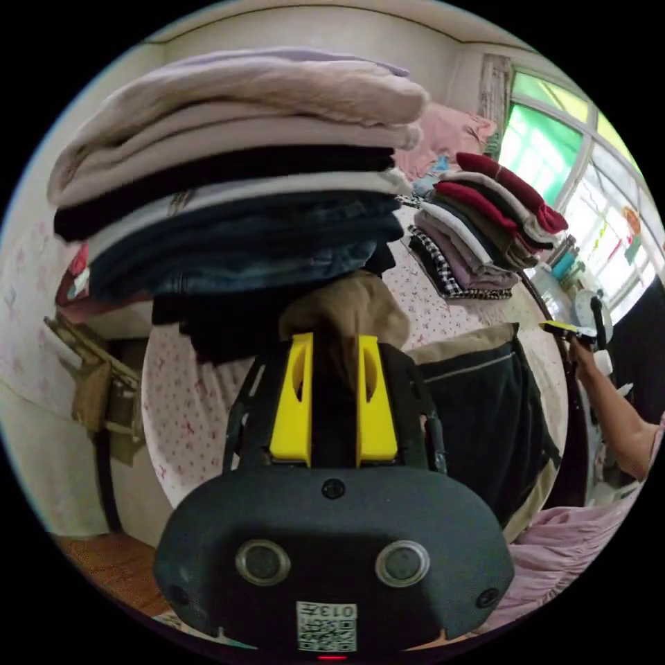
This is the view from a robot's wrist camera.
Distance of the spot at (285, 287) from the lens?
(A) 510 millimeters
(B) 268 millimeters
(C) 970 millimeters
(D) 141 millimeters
B
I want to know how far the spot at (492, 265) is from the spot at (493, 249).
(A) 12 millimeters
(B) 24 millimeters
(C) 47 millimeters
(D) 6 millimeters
C
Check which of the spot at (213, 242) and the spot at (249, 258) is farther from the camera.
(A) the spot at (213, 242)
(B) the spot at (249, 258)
B
